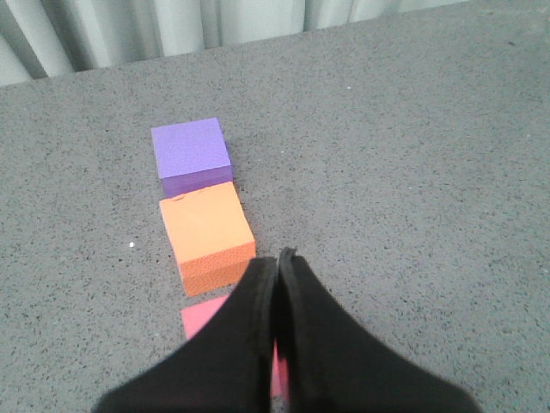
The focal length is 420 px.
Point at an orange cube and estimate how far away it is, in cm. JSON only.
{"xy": [210, 237], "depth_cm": 31.4}
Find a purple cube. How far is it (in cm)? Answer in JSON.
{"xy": [193, 163], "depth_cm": 35.8}
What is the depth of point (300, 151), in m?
0.450
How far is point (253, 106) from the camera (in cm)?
49.1
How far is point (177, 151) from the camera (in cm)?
36.6
